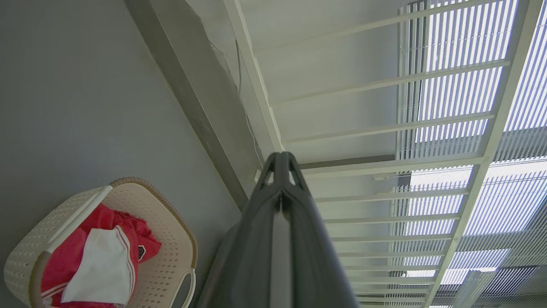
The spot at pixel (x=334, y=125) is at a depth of 106.5 cm.
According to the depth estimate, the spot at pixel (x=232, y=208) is 93.1 cm from the camera.
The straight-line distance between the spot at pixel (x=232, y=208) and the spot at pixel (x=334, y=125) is 63.8 cm.
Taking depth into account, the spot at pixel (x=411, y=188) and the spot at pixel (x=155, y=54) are 124.2 cm apart.
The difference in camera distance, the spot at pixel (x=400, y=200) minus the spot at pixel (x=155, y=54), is 48.3 cm.
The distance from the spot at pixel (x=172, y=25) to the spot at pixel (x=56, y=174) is 48.7 cm.
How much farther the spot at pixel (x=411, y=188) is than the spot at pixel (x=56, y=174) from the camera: 69.4 cm.
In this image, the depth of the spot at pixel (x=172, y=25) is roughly 60.4 cm.
